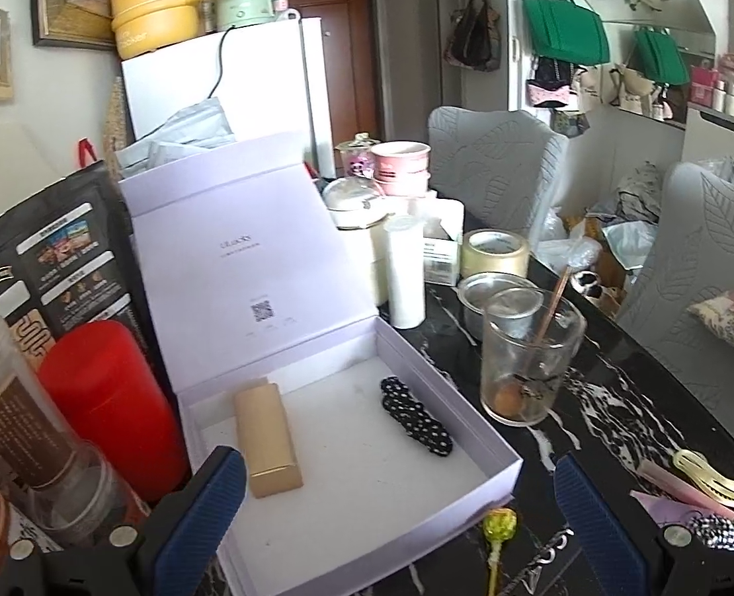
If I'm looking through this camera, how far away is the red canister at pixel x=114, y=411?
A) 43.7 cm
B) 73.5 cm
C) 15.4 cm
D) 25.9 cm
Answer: D
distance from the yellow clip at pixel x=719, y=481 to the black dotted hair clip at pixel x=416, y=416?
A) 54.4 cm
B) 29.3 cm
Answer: B
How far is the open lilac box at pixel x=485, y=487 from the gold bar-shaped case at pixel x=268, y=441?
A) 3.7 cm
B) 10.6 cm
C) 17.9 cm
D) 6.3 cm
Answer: C
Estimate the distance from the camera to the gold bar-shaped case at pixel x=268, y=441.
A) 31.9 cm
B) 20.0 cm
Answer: A
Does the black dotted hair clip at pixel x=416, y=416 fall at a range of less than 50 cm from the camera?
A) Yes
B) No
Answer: A
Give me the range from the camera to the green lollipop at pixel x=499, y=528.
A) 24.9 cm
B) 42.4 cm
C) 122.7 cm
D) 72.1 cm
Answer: A
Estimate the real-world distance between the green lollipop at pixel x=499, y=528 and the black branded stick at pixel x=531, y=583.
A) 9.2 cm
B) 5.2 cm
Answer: B
